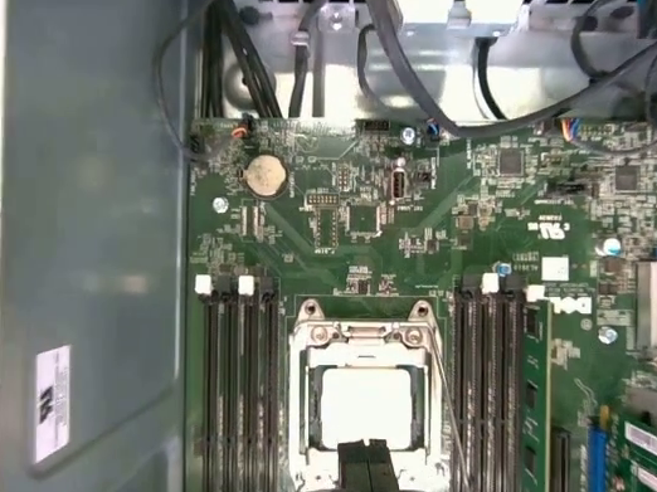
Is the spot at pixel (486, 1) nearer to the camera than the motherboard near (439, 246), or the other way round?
spot at pixel (486, 1)

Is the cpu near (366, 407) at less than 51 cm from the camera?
Yes.

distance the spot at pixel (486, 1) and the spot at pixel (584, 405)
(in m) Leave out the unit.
0.192

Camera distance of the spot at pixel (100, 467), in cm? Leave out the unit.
16.9

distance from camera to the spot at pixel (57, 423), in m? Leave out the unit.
0.144

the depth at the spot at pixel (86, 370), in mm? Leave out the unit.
160

